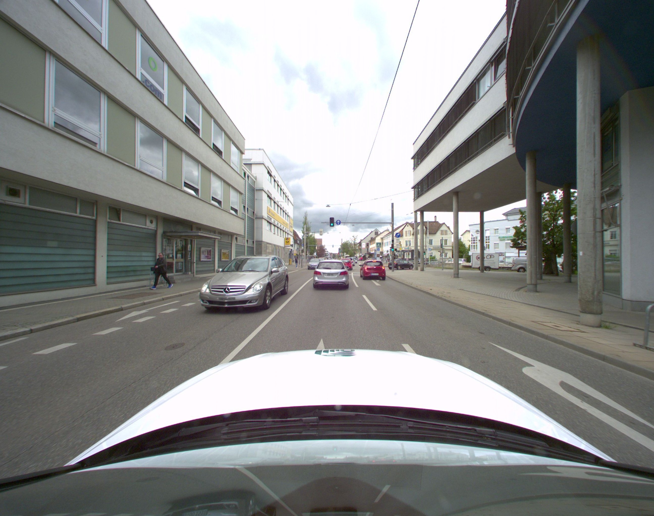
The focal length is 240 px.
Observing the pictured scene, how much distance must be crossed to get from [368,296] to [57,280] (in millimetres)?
11201

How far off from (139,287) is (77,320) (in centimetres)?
664

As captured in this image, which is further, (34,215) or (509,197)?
(509,197)

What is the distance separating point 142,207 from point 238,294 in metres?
7.90

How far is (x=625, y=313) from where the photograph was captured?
7.48 m

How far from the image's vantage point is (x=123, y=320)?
6.20m

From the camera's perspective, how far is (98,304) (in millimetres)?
7713

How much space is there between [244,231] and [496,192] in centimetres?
2271

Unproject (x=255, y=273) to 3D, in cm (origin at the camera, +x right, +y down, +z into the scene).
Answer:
(-248, 55, 799)

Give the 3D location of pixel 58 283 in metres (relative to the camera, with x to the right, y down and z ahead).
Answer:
(-9.63, 0.92, 8.62)

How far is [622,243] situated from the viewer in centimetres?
818

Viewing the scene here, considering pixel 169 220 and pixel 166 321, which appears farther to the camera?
pixel 169 220

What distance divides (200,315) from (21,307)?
5.61 meters

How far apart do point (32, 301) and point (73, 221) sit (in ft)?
10.0

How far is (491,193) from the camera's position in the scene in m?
20.4

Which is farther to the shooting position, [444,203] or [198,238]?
[444,203]

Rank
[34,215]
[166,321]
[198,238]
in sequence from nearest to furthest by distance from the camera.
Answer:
[166,321] → [34,215] → [198,238]

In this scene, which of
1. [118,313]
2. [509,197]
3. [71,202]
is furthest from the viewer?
[509,197]

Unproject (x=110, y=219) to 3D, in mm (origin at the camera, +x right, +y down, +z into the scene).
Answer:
(-9573, -1598, 10593)

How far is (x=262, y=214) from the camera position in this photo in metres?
30.7

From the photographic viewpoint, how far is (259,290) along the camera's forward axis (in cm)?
733

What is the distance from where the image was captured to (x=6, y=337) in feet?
15.7

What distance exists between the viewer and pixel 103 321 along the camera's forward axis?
606cm
